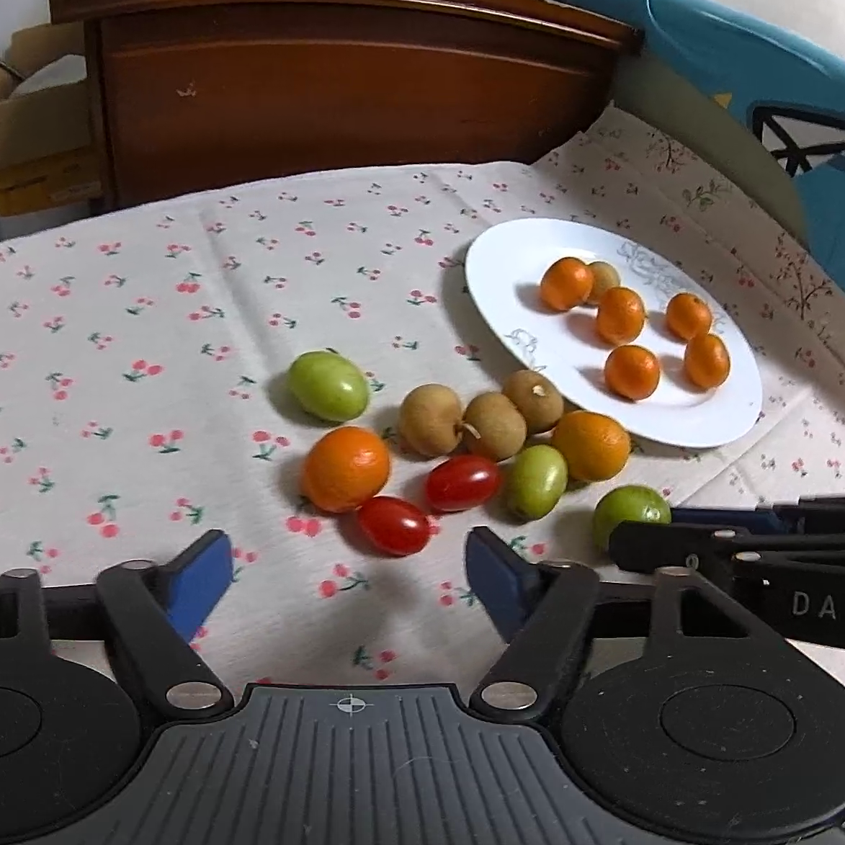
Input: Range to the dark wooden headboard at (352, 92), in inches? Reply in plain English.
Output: The distance from the camera to the dark wooden headboard at (352, 92) is 14.7 in.
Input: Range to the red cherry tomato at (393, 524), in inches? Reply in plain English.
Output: The distance from the camera to the red cherry tomato at (393, 524) is 7.3 in.
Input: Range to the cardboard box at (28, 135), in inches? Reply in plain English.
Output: The distance from the camera to the cardboard box at (28, 135) is 16.0 in.
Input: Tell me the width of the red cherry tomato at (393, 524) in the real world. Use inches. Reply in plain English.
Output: The breadth of the red cherry tomato at (393, 524) is about 1.0 in.
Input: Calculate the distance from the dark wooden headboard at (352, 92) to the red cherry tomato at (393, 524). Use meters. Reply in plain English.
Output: The real-world distance between the dark wooden headboard at (352, 92) and the red cherry tomato at (393, 524) is approximately 0.347 m.
